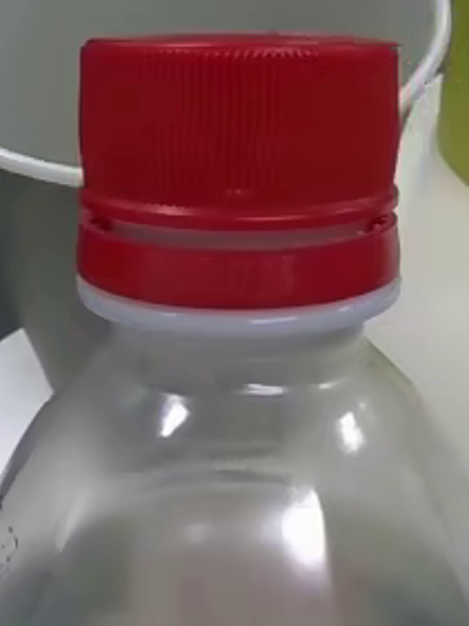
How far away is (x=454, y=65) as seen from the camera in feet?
1.79

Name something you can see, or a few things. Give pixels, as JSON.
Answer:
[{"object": "plastic bottle", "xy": [247, 598]}]

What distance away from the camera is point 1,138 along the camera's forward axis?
0.40m

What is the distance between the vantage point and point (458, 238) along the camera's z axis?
558 mm

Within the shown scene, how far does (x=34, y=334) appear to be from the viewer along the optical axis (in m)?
0.38

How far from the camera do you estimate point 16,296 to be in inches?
14.07

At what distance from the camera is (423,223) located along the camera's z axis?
565 millimetres

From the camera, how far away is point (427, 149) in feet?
2.00
